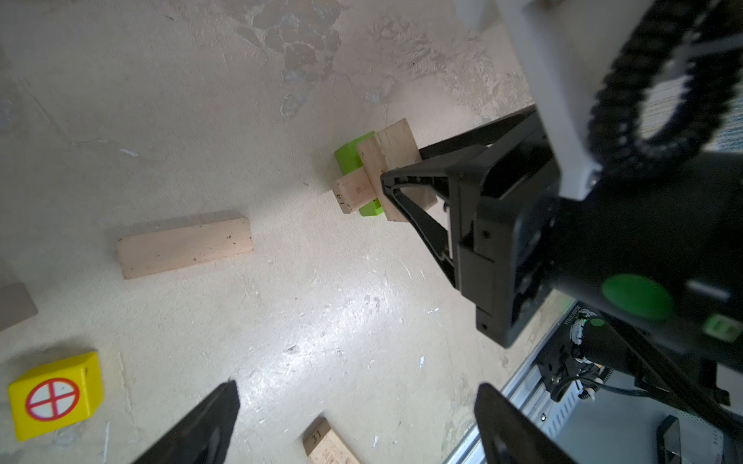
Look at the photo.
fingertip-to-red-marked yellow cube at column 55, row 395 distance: 17.1 cm
